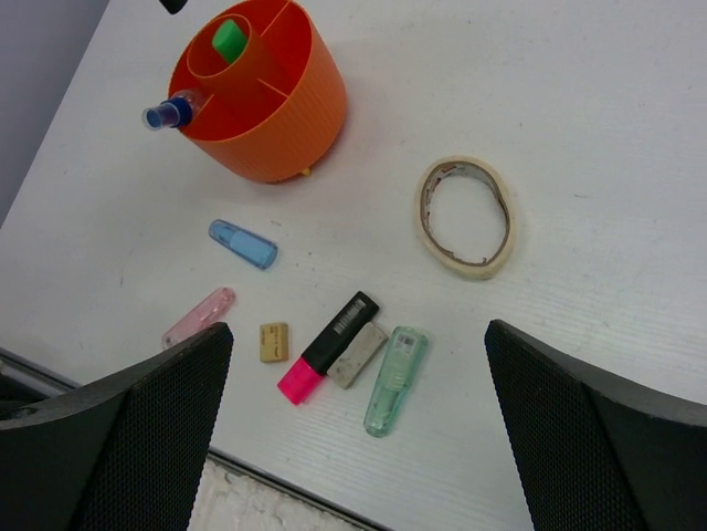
Is the closest approach of the TCP's axis to the orange organiser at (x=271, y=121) within 5 cm? Return JSON. Answer: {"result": false}
